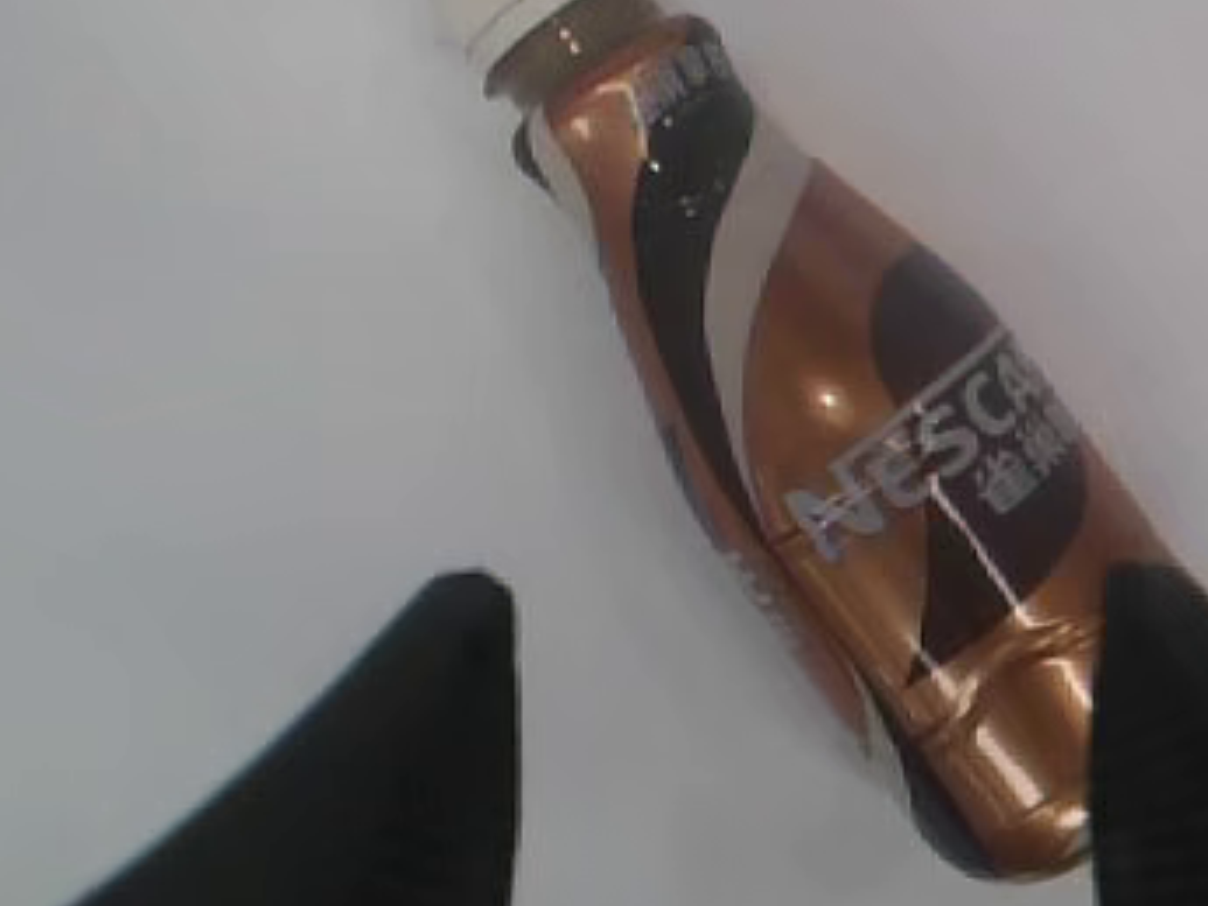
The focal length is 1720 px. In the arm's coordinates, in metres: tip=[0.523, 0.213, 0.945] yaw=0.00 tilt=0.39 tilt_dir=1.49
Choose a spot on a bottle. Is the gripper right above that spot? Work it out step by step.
Bottle: at (905, 498)
Spot straight below the gripper: (760, 475)
Offset right in the picture ≈ 0.020 m
Offset up in the picture ≈ -0.002 m
Picture right, in the arm's axes = (cos(yaw), sin(yaw)) = (cos(0.00), sin(0.00)) = (1.000, 0.000)
Picture up, in the arm's axes = (-sin(yaw), cos(yaw)) = (0.000, 1.000)
Move = offset right × picture right + offset up × picture up = 0.020 × (1.000, 0.000) + (-0.002) × (0.000, 1.000) = (0.020, -0.002) m
New position = tip + move = (0.523, 0.213) + (0.020, -0.002) = (0.543, 0.211) m
Distance to move = √(0.020² + (-0.002)²) = 0.02010 m
Lined up (within 0.02 m)? 0.02010 ≥ 0.02, so no
